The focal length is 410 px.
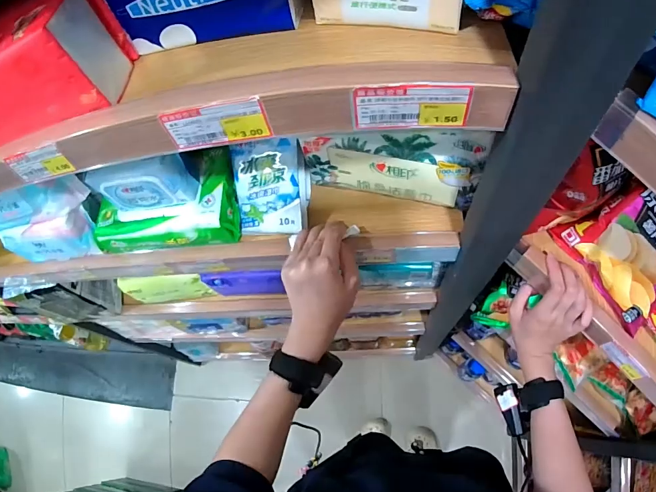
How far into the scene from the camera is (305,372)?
39.8 cm

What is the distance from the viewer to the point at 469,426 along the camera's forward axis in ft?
3.975

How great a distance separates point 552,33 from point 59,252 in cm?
58.1

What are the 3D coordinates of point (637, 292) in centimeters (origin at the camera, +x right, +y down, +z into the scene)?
(32.5, 4.5, 34.5)

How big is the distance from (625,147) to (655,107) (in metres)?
0.038

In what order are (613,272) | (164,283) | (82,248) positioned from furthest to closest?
(164,283) → (82,248) → (613,272)

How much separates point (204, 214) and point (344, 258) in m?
0.161

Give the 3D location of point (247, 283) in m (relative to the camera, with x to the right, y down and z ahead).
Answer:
(-0.128, 0.058, 0.646)

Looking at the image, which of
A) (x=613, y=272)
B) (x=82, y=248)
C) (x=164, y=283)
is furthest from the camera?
(x=164, y=283)

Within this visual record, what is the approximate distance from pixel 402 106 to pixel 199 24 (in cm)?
16.3

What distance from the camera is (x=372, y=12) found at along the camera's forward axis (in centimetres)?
24.4

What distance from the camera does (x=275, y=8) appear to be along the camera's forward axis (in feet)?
0.816

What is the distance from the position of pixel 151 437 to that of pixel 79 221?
1.191 metres

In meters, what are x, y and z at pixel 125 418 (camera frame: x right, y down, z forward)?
(-0.801, 0.635, 1.352)

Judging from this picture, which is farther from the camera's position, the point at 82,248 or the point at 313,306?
the point at 82,248

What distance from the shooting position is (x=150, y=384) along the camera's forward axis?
4.551ft

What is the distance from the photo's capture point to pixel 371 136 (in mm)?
396

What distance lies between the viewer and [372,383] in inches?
49.96

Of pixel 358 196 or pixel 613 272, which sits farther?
pixel 358 196

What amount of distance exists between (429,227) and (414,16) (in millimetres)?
264

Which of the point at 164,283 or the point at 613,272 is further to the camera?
the point at 164,283

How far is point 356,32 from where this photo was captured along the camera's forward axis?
25.6 centimetres

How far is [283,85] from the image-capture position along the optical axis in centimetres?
23.6
